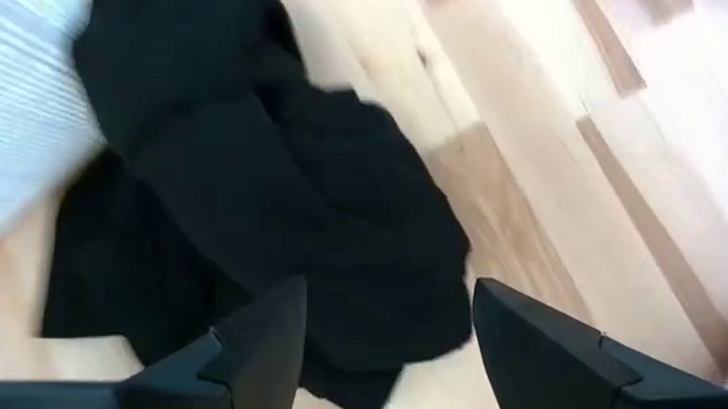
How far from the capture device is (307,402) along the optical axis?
25.7 centimetres

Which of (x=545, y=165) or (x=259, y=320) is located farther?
(x=545, y=165)

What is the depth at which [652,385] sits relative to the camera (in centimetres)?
5.5

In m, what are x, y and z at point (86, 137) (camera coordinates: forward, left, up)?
(0.256, 0.165, 0.040)

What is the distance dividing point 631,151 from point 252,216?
0.21 m

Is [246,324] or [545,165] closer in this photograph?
[246,324]

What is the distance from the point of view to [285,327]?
3.23 inches

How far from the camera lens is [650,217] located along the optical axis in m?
0.24

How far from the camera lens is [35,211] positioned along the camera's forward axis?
0.28 metres

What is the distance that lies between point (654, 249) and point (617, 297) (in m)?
0.03

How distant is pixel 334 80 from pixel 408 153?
82 mm

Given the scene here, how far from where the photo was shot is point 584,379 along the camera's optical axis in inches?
2.41

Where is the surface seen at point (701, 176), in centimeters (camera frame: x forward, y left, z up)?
(24.2, -18.3, 1.5)

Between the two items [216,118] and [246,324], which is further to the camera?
[216,118]

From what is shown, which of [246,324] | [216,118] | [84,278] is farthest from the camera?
[84,278]

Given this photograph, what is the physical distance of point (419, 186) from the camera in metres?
0.21

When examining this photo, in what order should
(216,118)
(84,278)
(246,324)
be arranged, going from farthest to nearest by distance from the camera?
1. (84,278)
2. (216,118)
3. (246,324)

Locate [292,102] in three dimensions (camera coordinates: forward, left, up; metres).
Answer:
(0.205, 0.034, 0.047)

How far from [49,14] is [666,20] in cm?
31.1

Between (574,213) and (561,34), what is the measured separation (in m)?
0.10

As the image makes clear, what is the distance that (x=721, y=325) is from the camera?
23.5 cm

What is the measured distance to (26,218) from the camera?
282mm

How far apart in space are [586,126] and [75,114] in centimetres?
28.2
